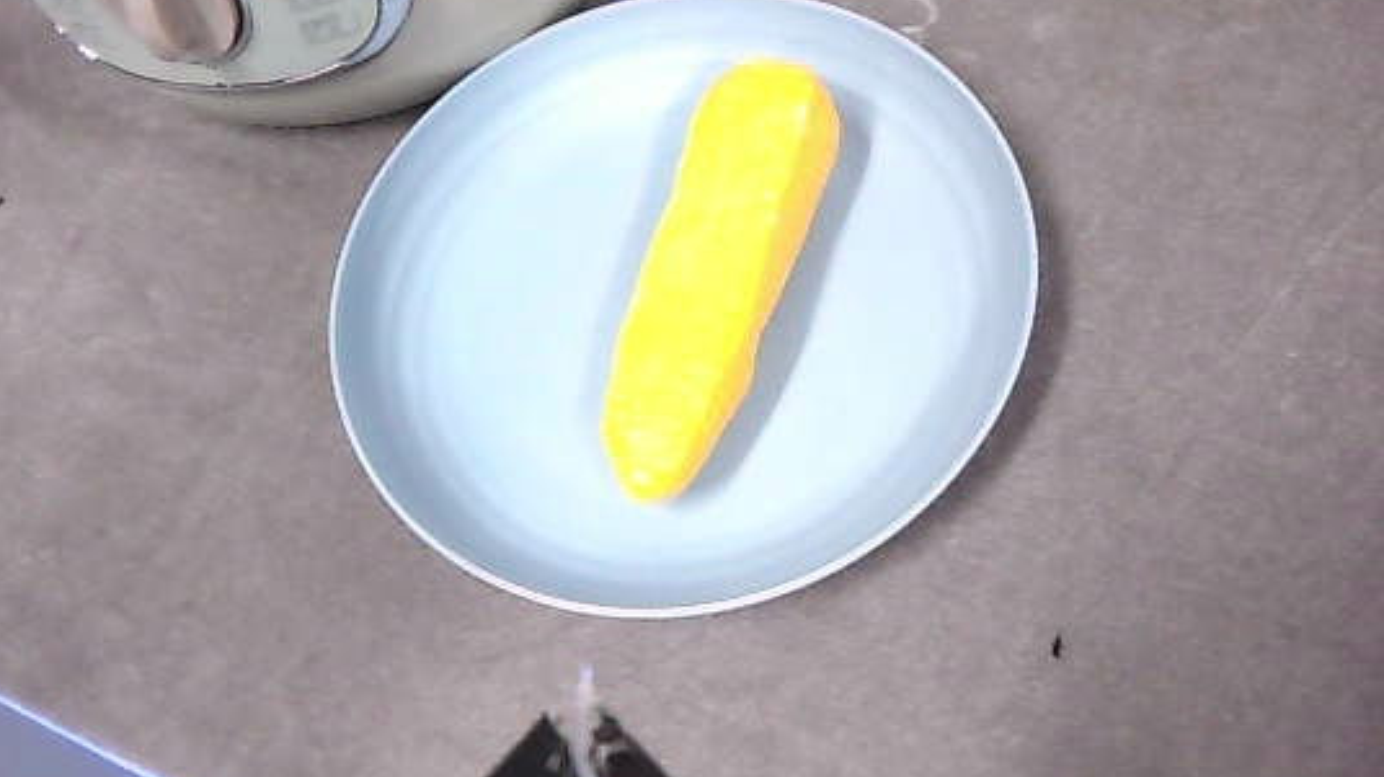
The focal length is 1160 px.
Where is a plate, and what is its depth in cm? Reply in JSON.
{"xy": [481, 287], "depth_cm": 36.5}
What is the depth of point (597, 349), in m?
0.349
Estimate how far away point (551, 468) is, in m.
0.337
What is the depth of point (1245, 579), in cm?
28.9
